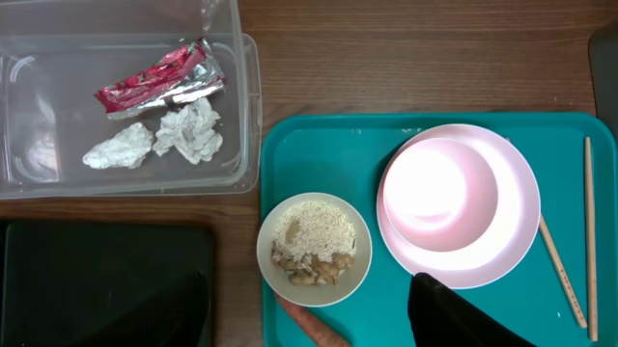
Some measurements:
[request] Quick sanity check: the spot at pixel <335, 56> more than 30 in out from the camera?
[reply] no
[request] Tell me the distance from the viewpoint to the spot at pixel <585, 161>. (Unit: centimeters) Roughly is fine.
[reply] approximately 37 cm
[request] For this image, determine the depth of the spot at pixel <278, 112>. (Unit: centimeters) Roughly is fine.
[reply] approximately 37 cm
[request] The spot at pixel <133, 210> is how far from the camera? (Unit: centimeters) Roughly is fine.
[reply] approximately 37 cm
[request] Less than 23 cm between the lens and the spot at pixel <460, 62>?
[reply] no
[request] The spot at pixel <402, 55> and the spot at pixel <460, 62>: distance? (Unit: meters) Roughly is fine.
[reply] approximately 0.07 m
